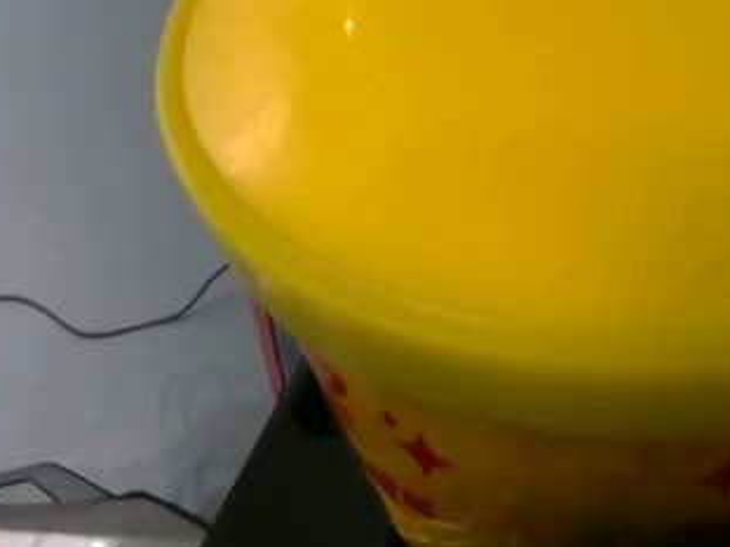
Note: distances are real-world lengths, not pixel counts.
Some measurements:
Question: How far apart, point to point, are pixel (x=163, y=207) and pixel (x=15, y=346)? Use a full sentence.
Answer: A straight line from pixel (x=163, y=207) to pixel (x=15, y=346) would be 30 cm long.

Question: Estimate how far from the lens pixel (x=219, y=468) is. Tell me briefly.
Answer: In camera coordinates, pixel (x=219, y=468) has a depth of 116 cm.

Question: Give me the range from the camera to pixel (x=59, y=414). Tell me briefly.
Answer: The distance between the lens and pixel (x=59, y=414) is 121 cm.

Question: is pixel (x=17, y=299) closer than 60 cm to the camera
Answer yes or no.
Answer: no

